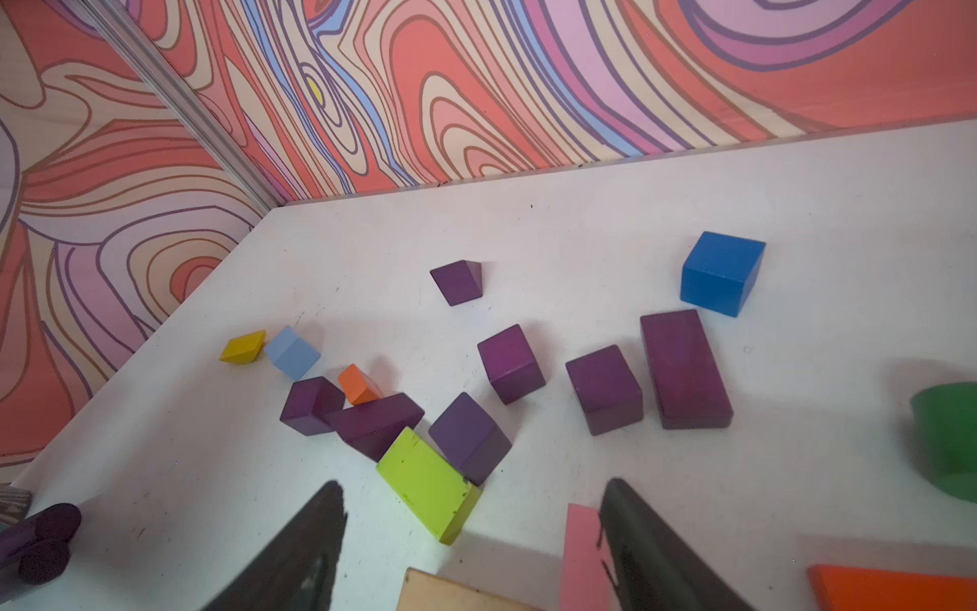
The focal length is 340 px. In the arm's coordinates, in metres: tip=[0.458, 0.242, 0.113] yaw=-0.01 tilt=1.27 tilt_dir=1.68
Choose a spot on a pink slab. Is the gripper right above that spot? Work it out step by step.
Pink slab: at (579, 555)
Where the gripper would land: (548, 572)
Error right in the image ≈ 0.019 m
Error up in the image ≈ 0.000 m
Image right, in the arm's axes = (cos(yaw), sin(yaw)) = (cos(-0.01), sin(-0.01)) = (1.000, -0.010)
Image up, in the arm's axes = (-sin(yaw), cos(yaw)) = (0.010, 1.000)
Move = error right × image right + error up × image up = 0.019 × (1.000, -0.010) + 0.000 × (0.010, 1.000) = (0.019, 0.000) m
Target = tip + move = (0.458, 0.242) + (0.019, 0.000) = (0.477, 0.242) m
Length of the move = √(0.019² + 0.000²) = 0.019 m
Lined up (within 0.02 m)? 0.019 < 0.02, so yes
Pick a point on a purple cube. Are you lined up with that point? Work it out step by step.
Purple cube: at (468, 433)
Where the gripper would land: (548, 572)
Error right in the image ≈ -0.030 m
Error up in the image ≈ 0.055 m
Image right, in the arm's axes = (cos(yaw), sin(yaw)) = (cos(-0.01), sin(-0.01)) = (1.000, -0.010)
Image up, in the arm's axes = (-sin(yaw), cos(yaw)) = (0.010, 1.000)
Move = error right × image right + error up × image up = -0.030 × (1.000, -0.010) + 0.055 × (0.010, 1.000) = (-0.029, 0.055) m
Target = tip + move = (0.458, 0.242) + (-0.029, 0.055) = (0.429, 0.297) m
Length of the move = √((-0.029)² + 0.055²) = 0.062 m
Lined up (within 0.02 m)? 0.062 ≥ 0.02, so no
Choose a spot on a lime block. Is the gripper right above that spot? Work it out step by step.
Lime block: at (425, 484)
Where the gripper would land: (548, 572)
Error right in the image ≈ -0.061 m
Error up in the image ≈ 0.039 m
Image right, in the arm's axes = (cos(yaw), sin(yaw)) = (cos(-0.01), sin(-0.01)) = (1.000, -0.010)
Image up, in the arm's axes = (-sin(yaw), cos(yaw)) = (0.010, 1.000)
Move = error right × image right + error up × image up = -0.061 × (1.000, -0.010) + 0.039 × (0.010, 1.000) = (-0.061, 0.040) m
Target = tip + move = (0.458, 0.242) + (-0.061, 0.040) = (0.397, 0.282) m
Length of the move = √((-0.061)² + 0.040²) = 0.073 m
Lined up (within 0.02 m)? 0.073 ≥ 0.02, so no
